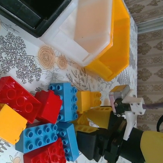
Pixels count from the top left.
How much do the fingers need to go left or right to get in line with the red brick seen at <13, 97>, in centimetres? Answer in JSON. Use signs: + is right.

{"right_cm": -6.3}

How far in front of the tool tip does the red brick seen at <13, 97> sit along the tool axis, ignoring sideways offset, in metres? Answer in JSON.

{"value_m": 0.089}

